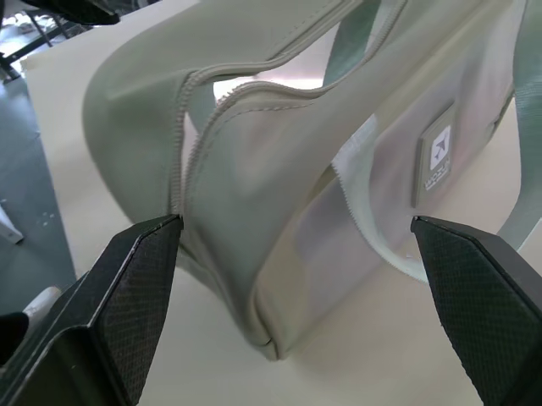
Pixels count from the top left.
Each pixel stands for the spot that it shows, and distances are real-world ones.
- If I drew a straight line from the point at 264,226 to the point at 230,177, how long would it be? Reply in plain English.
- It's about 0.6 in.
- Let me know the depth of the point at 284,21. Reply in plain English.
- Depth: 4.6 in.
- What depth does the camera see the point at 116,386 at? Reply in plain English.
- 2.4 in or so.
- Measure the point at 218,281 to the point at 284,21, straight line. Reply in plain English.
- Looks like 3.6 in.
